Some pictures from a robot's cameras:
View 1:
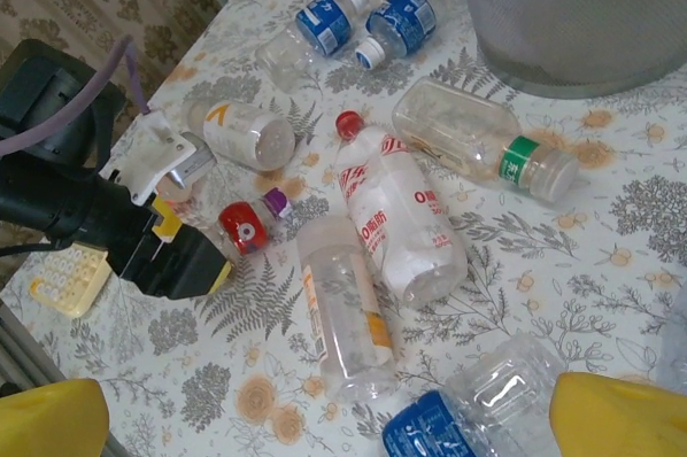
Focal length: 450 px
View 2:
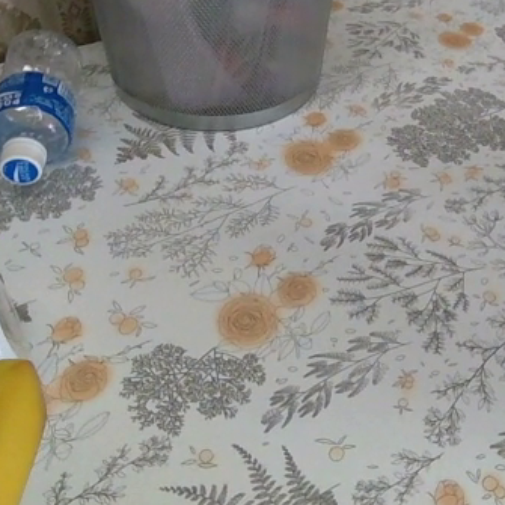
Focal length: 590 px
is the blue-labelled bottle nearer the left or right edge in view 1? Right.
